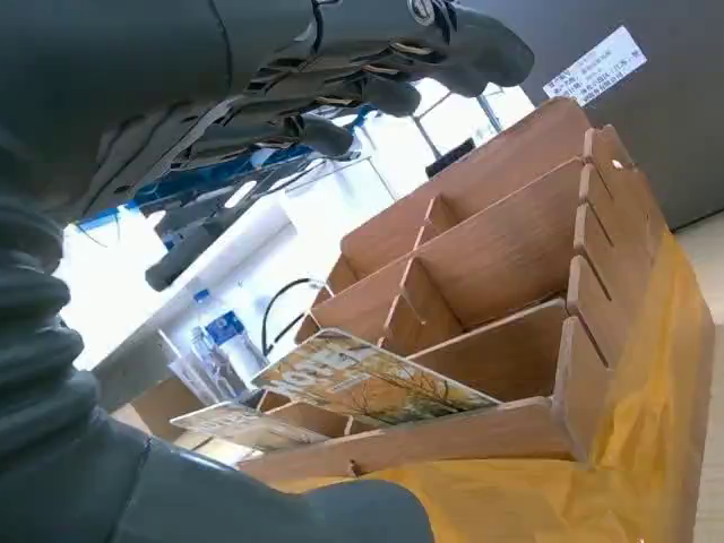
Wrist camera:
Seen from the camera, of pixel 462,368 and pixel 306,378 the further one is pixel 462,368.
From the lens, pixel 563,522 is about 13.6 centimetres away.
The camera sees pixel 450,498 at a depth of 16.3 centimetres.
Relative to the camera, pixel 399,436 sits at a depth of 16.6 centimetres.
